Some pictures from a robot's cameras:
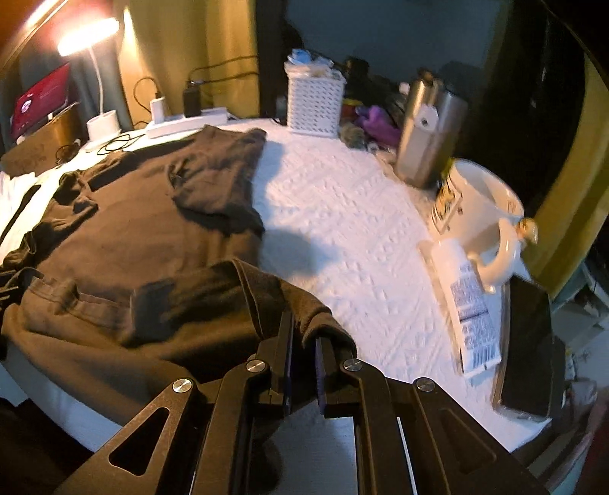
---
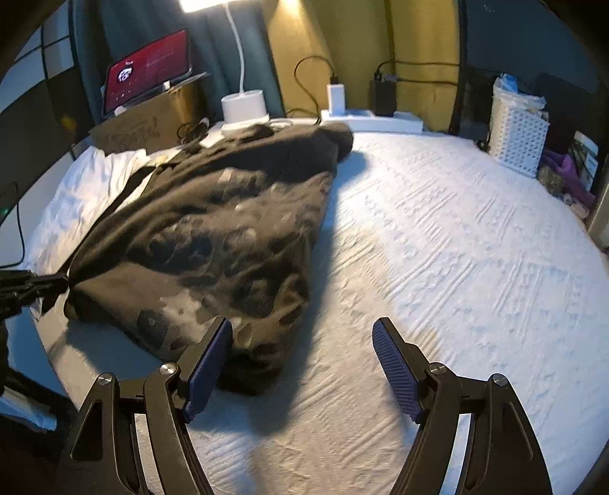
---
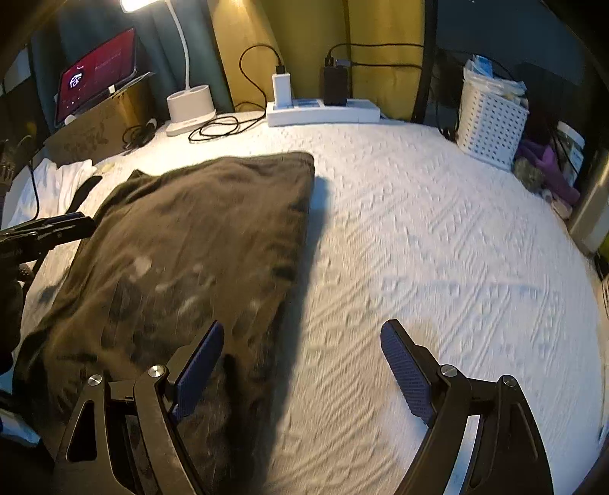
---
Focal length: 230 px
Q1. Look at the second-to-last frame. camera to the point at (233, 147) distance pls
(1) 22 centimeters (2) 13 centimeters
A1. (1) 22 centimeters

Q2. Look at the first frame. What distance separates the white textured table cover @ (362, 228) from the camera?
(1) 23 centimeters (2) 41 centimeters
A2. (1) 23 centimeters

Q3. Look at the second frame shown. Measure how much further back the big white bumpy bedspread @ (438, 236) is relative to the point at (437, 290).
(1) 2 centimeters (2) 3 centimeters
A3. (2) 3 centimeters

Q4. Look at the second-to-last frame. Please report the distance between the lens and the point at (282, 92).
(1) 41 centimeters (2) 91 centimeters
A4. (1) 41 centimeters

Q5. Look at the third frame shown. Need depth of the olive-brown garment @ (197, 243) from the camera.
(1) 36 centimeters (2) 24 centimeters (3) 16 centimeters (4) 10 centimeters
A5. (3) 16 centimeters

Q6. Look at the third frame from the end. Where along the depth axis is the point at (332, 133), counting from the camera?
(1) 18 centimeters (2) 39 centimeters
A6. (2) 39 centimeters

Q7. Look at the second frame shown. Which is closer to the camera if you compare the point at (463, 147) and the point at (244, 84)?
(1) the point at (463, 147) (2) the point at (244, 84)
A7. (1) the point at (463, 147)

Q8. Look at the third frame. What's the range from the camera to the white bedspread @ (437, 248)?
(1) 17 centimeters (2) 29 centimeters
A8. (1) 17 centimeters

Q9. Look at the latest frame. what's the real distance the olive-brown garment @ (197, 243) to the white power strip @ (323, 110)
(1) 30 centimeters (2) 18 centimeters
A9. (1) 30 centimeters

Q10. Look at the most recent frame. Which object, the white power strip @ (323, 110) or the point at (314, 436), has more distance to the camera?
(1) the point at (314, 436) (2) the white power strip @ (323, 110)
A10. (2) the white power strip @ (323, 110)

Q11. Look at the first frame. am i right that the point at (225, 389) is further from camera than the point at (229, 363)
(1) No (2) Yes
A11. (1) No

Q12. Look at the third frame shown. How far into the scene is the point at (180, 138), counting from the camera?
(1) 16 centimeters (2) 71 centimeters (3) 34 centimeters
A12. (3) 34 centimeters

